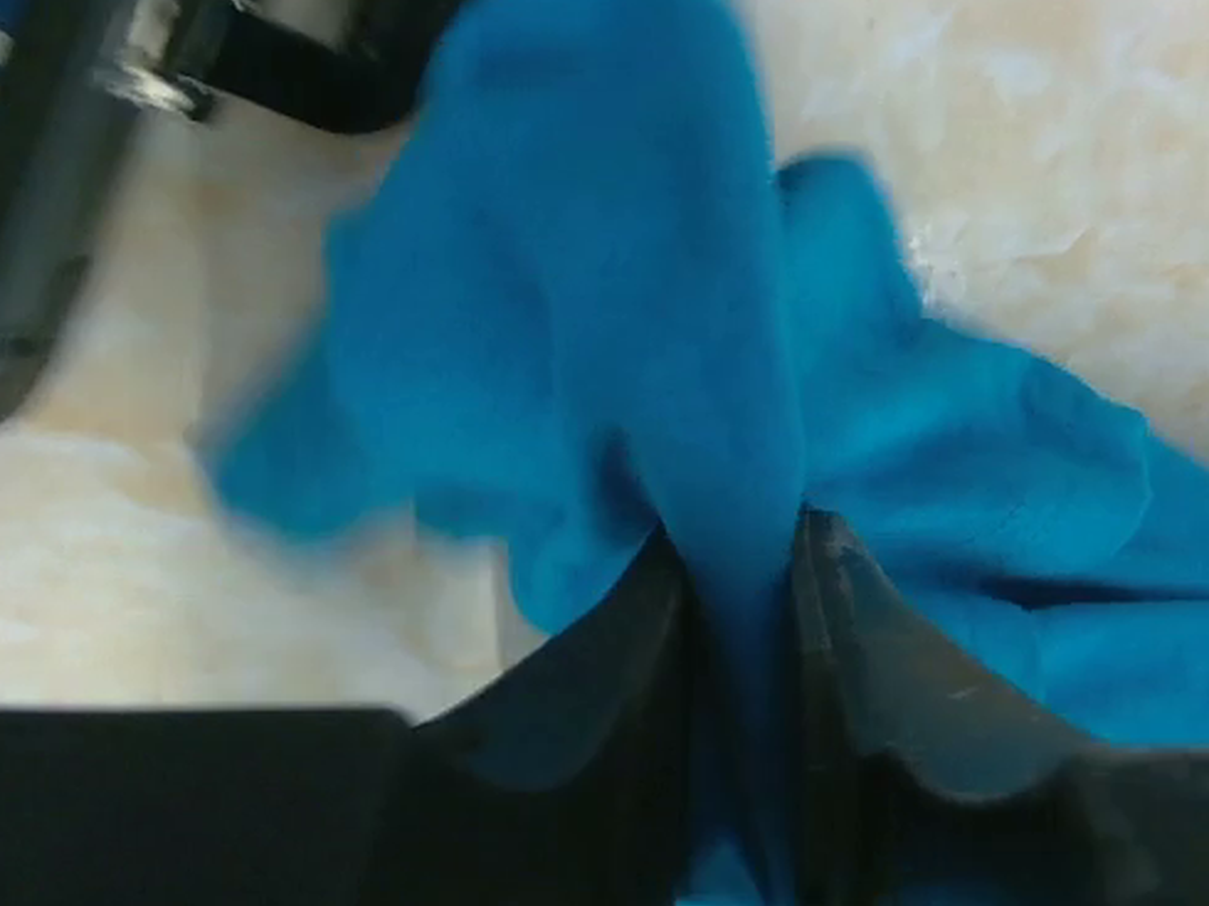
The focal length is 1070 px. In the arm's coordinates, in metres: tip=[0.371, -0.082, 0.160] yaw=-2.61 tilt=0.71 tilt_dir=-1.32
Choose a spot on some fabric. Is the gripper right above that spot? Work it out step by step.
Fabric: at (615, 415)
Going straight down, the gripper lands at: (628, 371)
Gap right in the picture ≈ -0.019 m
Gap up in the picture ≈ 0.018 m, after correcting for the viewing angle (in raw pixels, the point is below the landing spot)
Picture right, in the arm's axes = (cos(yaw), sin(yaw)) = (cos(-2.61), sin(-2.61)) = (-0.862, -0.507)
Picture up, in the arm's axes = (-sin(yaw), cos(yaw)) = (0.507, -0.862)
Move = gap right · picture right + gap up · picture up = -0.019 · (-0.862, -0.507) + 0.018 · (0.507, -0.862) = (0.026, -0.006) m
Target = tip + move = (0.371, -0.082) + (0.026, -0.006) = (0.397, -0.088) m
Distance to move = √(0.026² + (-0.006)²) = 0.027 m
Lined up (within 0.02 m)? 0.027 ≥ 0.02, so no
